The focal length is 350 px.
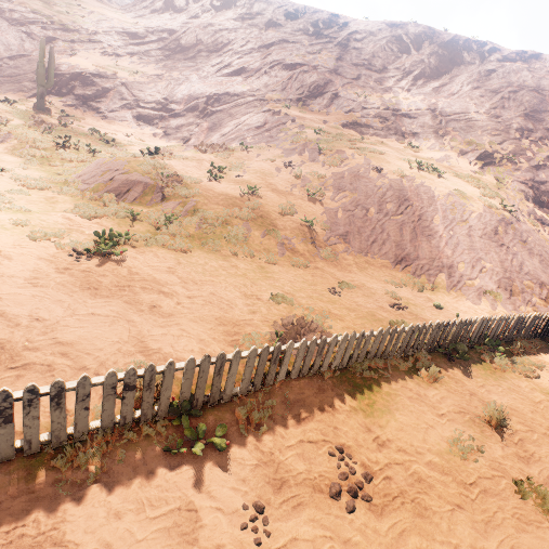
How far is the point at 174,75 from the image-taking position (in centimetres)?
3725

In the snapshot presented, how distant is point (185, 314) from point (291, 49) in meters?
40.6

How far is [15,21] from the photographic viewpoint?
37.1m

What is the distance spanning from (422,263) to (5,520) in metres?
14.0

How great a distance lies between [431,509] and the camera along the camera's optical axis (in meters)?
4.76

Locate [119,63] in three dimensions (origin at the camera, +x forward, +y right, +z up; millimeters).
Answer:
(38132, -16466, 22779)

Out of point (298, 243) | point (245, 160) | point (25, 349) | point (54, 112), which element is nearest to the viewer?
point (25, 349)

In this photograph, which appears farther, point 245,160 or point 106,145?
point 106,145

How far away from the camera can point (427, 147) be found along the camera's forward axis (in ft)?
83.1

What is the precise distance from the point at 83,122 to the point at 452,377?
32.6 meters

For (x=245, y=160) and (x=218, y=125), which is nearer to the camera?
(x=245, y=160)

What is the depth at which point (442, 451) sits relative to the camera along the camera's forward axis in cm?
559

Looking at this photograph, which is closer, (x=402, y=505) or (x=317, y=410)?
(x=402, y=505)

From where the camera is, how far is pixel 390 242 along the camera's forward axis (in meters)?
14.9

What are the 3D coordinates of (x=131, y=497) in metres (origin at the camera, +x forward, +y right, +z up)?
(4.18, -1.62, -2.55)

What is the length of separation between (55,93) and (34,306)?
33.4 metres

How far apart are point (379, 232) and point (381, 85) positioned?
2732 centimetres

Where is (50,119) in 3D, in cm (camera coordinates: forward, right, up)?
(2419, -1486, 1041)

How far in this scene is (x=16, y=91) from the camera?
31.4m

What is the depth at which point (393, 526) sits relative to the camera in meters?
4.49

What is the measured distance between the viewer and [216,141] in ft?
89.1

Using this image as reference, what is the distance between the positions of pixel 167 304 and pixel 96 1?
2955 inches

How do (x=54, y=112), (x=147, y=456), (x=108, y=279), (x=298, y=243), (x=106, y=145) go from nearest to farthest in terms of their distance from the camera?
(x=147, y=456) → (x=108, y=279) → (x=298, y=243) → (x=106, y=145) → (x=54, y=112)
